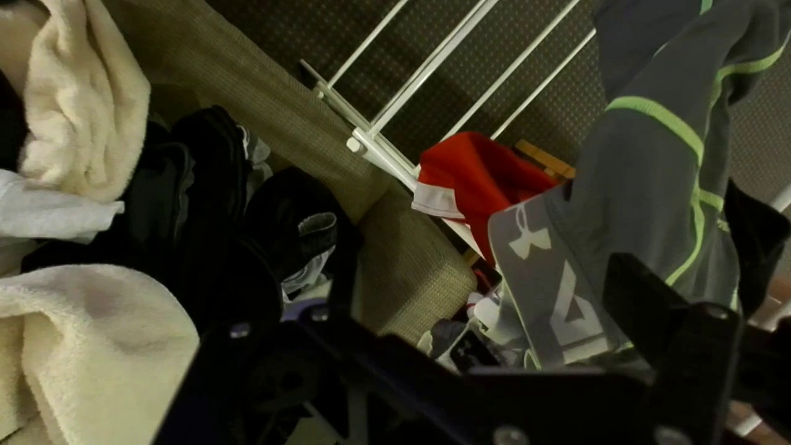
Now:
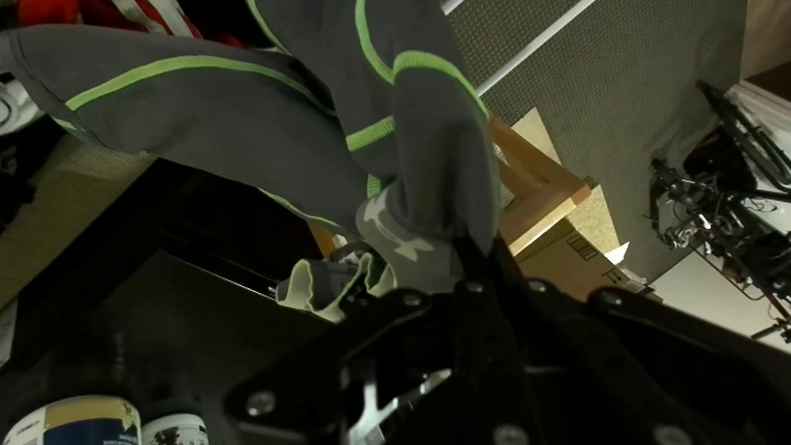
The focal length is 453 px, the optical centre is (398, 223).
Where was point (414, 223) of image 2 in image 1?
moved
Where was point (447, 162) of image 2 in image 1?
moved
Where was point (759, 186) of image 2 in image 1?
out of view
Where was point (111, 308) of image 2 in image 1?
out of view
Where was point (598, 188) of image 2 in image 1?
out of view
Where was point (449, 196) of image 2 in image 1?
moved
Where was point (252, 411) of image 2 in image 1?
on the gripper
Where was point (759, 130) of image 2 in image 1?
out of view
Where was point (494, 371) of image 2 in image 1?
on the gripper
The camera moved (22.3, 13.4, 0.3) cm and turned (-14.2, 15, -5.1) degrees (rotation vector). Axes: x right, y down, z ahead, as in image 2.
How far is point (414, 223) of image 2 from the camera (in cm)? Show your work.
Match in image 1: it moved, so can't triangulate
Estimated depth: about 16.9 cm
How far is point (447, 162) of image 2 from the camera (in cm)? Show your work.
Match in image 1: it moved, so can't triangulate
Estimated depth: about 16.1 cm
